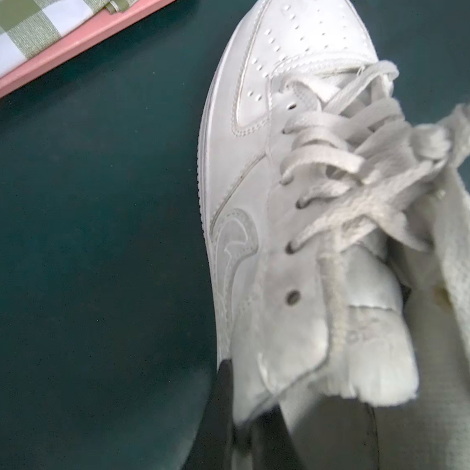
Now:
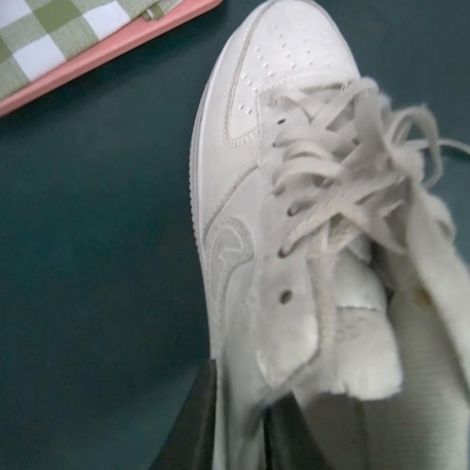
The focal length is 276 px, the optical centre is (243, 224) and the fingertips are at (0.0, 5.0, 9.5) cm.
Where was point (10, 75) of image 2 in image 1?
out of view
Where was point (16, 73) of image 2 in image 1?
out of view
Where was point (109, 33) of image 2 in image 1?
[72, 28]
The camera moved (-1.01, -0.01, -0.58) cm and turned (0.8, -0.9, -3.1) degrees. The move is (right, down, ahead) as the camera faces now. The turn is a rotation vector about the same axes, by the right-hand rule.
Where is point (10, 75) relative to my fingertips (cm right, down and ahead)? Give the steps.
In image 1: out of view, so can't triangulate
Depth ≈ 16.2 cm
Right of the camera ≈ -13.8 cm
Down from the camera ≈ -8.2 cm
Offset = (right, down, depth) - fingertips = (-13.8, -8.2, 16.2) - (0.0, 5.0, 9.5) = (-13.8, -13.2, 6.7) cm
Is that point where the fingertips would close? no
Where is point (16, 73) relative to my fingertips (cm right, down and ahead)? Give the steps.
In image 1: out of view, so can't triangulate
Depth ≈ 16.3 cm
Right of the camera ≈ -13.5 cm
Down from the camera ≈ -8.4 cm
Offset = (right, down, depth) - fingertips = (-13.5, -8.4, 16.3) - (0.0, 5.0, 9.5) = (-13.5, -13.4, 6.8) cm
Is that point where the fingertips would close? no
